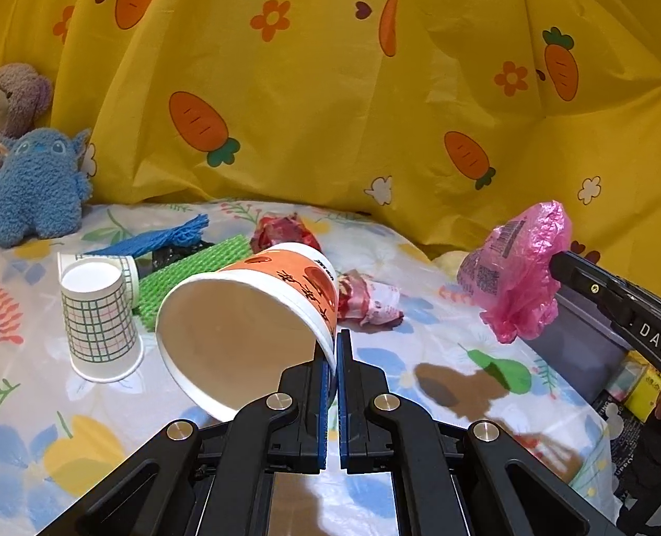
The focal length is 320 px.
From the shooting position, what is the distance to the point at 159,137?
445mm

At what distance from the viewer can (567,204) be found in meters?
0.55

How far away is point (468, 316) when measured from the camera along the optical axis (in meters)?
0.39

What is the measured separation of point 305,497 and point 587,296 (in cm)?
20.5

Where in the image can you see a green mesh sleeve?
[172, 276]

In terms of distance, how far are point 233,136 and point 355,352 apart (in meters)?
0.44

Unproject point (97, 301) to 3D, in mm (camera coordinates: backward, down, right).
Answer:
(-167, 23, -152)

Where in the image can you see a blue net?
(164,238)

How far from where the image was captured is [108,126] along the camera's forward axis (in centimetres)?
35.5

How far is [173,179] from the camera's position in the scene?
0.48 metres

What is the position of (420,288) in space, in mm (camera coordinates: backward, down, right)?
(-431, 29, 125)

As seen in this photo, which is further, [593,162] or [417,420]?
[593,162]

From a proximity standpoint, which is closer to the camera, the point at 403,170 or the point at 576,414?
the point at 576,414

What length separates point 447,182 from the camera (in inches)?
25.89

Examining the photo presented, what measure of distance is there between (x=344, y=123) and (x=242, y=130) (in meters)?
0.18

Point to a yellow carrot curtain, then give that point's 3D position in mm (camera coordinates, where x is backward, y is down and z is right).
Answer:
(389, 86), at (-454, -296, 96)

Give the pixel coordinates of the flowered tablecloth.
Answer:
[23,426]

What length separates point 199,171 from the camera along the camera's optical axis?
0.53 m

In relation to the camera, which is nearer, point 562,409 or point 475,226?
point 562,409

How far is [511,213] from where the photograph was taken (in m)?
0.69

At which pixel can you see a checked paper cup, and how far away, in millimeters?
(100, 326), 172 millimeters

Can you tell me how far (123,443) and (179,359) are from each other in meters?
0.10
